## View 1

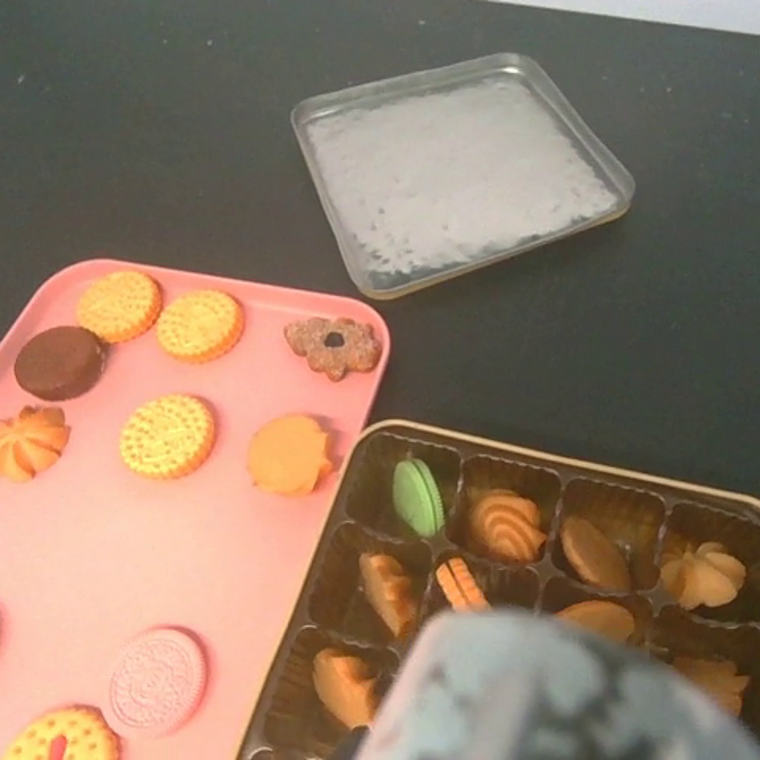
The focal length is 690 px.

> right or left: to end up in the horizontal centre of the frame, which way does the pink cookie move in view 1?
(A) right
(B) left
(A) right
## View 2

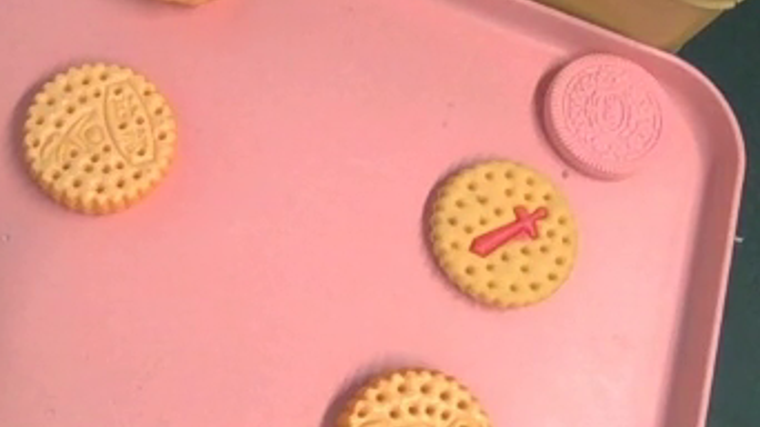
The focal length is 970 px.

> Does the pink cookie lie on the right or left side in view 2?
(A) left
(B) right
(B) right
